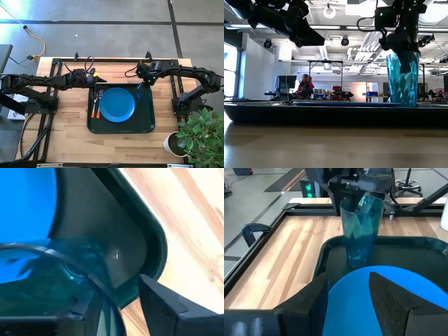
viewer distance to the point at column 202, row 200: 20.4 cm.
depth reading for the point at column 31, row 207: 19.8 cm.
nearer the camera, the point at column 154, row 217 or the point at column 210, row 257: The point at column 154, row 217.
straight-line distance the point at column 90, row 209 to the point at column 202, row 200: 14.1 cm.
